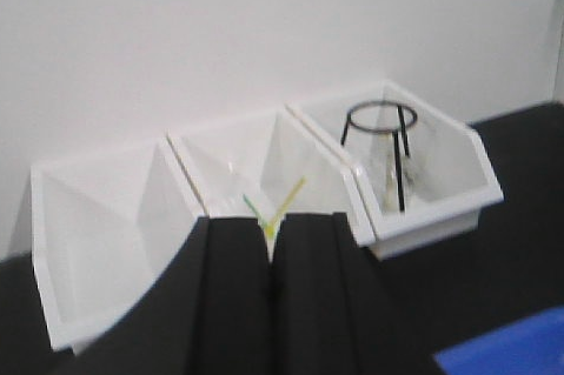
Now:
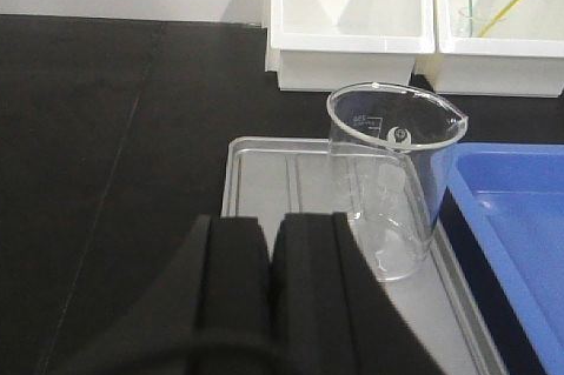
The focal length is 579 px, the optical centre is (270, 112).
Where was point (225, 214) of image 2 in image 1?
out of view
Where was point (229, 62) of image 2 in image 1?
[21, 338]
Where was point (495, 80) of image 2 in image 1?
hidden
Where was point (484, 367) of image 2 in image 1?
out of view
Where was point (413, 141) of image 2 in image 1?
out of view
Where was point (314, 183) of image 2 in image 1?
out of view
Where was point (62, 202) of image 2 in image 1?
out of view
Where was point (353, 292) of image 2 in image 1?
on the gripper
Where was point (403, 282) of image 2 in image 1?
out of view
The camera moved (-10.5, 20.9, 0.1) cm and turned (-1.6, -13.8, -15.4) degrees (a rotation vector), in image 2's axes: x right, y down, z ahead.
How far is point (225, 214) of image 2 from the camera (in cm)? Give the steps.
Same point in image 1: out of view, so can't triangulate
Depth ≈ 39.1 cm
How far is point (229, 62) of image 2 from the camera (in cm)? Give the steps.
Same point in image 1: (21, 338)
Lens distortion: small
With the camera's turn undone = (21, 338) rotated by (1.6, 13.8, 15.4) degrees = (130, 253)
Shift in y = 253 - 62 = 191 px
Pixels from centre = 253 - 112 = 141 px
Depth = (focal length * move down - pixels from centre * move ahead) / shift = (579 * 20.9 - 141 * 0.1) / 191 = (12101.1 - 14.1) / 191 = 12087 / 191 = 63.3 cm
